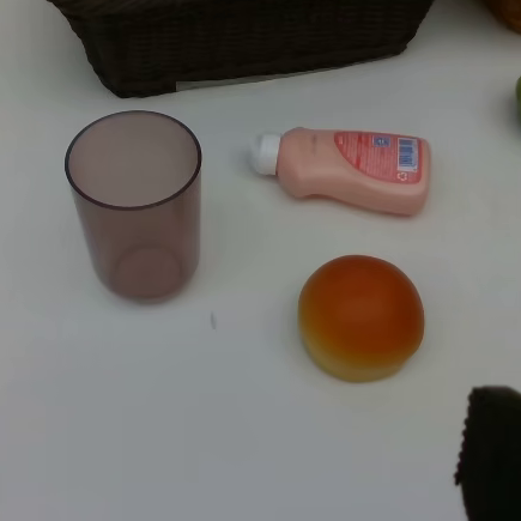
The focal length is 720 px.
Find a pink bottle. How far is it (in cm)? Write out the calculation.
Pixel: (373, 170)
Opposite edges: (252, 156), (429, 178)
Size in pixels = sqrt((429 - 252)**2 + (178 - 156)**2) = 178 px
Real size ~ 11.1 cm
Depth = focal length * real size / size in pixels = 720 * 11.1 / 178 = 44.9 cm
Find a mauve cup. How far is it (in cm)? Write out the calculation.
Pixel: (133, 164)
Opposite edges: (133, 111), (133, 298)
Size in pixels = 298 - 111 = 187 px
Real size ~ 10.7 cm
Depth = focal length * real size / size in pixels = 720 * 10.7 / 187 = 41.2 cm
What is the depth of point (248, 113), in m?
0.525
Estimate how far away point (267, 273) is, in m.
0.442
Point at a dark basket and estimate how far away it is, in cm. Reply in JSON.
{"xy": [163, 17], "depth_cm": 46.4}
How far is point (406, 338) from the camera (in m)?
0.378
